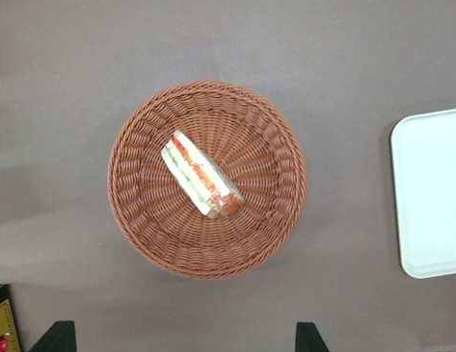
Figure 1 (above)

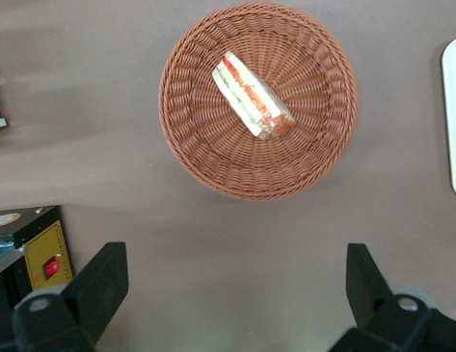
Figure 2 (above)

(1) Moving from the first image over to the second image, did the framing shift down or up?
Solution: down
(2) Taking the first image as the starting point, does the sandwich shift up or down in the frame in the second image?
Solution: up
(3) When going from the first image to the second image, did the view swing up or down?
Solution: down
